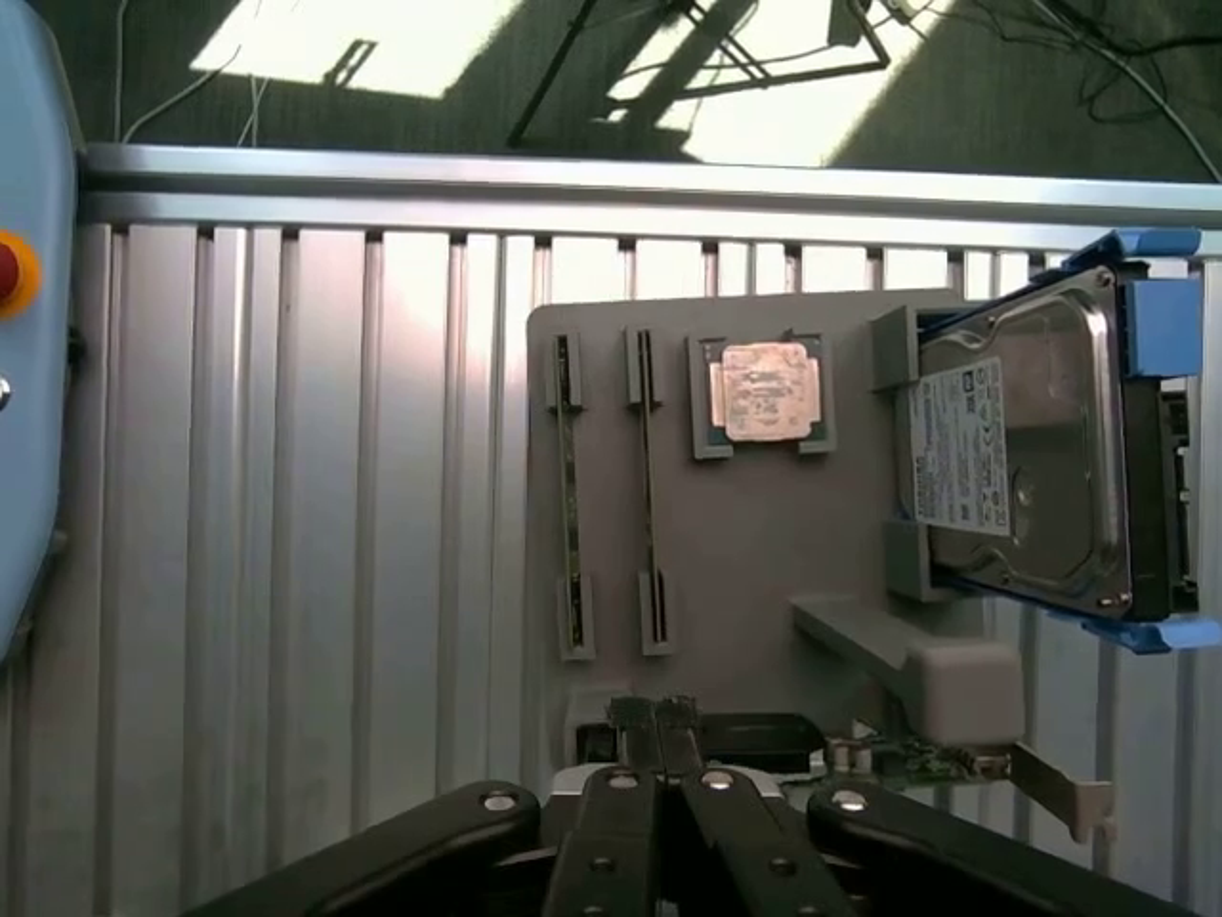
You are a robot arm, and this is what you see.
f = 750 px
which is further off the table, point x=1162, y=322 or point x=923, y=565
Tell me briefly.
Point x=1162, y=322 is higher.
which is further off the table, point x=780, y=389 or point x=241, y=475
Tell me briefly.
Point x=780, y=389 is higher.
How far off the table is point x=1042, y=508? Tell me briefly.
Its height is 12.5 centimeters.
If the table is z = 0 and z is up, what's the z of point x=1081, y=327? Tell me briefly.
Its height is 14.7 centimeters.
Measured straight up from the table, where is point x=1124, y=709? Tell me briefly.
It's 0.0 centimeters up.
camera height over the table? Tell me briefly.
It's 35.7 centimeters up.
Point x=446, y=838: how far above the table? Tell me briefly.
Its height is 26.8 centimeters.
